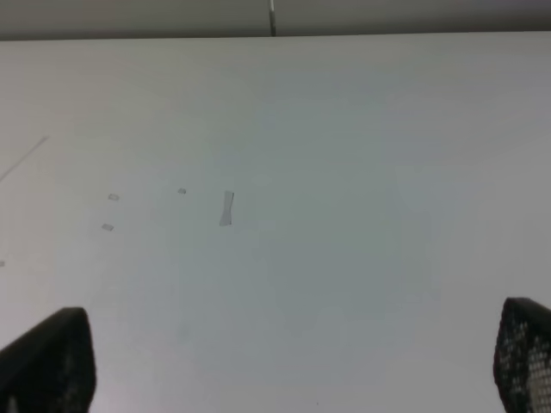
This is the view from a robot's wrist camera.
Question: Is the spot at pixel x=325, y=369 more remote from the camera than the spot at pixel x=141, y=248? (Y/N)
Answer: N

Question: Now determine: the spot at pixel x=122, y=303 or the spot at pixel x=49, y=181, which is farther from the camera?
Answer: the spot at pixel x=49, y=181

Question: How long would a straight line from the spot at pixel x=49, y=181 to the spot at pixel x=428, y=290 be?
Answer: approximately 34.5 cm

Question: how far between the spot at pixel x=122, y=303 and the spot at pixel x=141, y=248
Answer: approximately 5.1 cm

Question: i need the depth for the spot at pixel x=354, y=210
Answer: approximately 44.3 cm

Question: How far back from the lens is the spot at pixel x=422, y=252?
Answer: approximately 41.2 cm

